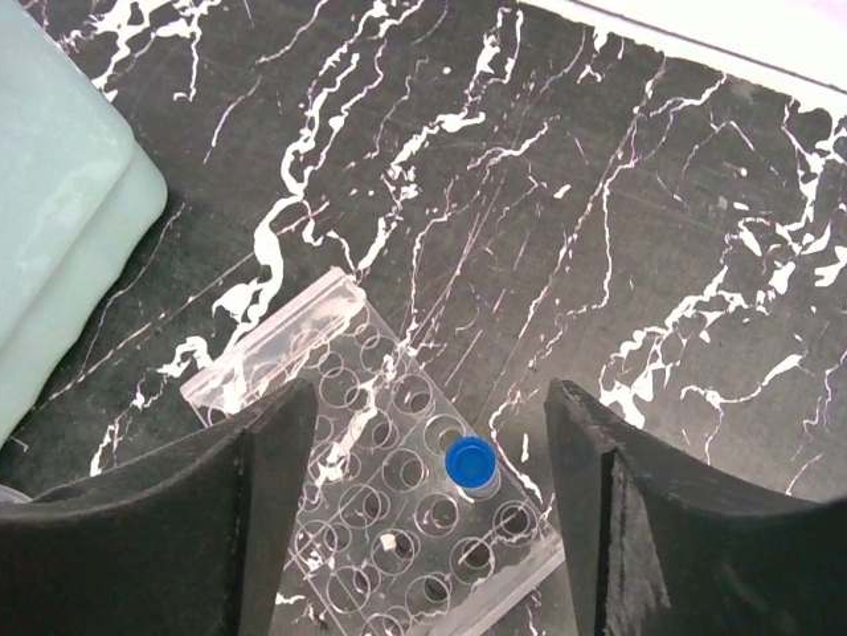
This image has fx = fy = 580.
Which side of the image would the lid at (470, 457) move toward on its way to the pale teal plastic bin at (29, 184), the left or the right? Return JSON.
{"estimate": "left"}
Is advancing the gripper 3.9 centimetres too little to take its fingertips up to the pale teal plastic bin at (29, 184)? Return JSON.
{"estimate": true}
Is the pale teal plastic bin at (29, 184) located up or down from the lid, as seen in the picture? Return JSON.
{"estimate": "up"}
